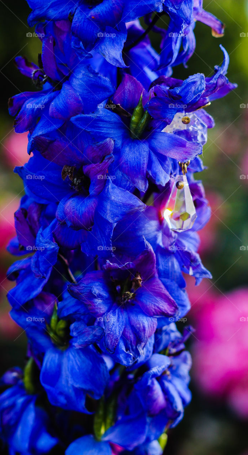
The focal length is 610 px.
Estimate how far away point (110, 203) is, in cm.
29.8
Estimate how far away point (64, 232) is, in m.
0.314
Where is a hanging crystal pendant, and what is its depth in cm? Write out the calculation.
Location: (180, 204)
Opposite edges: (179, 231), (182, 162)
Size in pixels = sqrt((182 - 179)**2 + (231 - 162)**2) = 69 px
Physical size ~ 3.8 cm
Distance = focal length * physical size / size in pixels = 610 * 3.8 / 69 = 33.6 cm
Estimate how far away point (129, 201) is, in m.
0.297
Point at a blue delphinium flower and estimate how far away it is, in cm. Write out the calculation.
Location: (126, 300)
Opposite edges: (108, 261), (146, 341)
Size in pixels = sqrt((146 - 108)**2 + (341 - 261)**2) = 89 px
Physical size ~ 4.6 cm
Distance = focal length * physical size / size in pixels = 610 * 4.6 / 89 = 31.5 cm
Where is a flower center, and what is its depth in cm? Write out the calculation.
Location: (127, 287)
Opposite edges: (117, 300), (139, 273)
Size in pixels = sqrt((139 - 117)**2 + (300 - 273)**2) = 35 px
Physical size ~ 1.8 cm
Distance = focal length * physical size / size in pixels = 610 * 1.8 / 35 = 31.4 cm
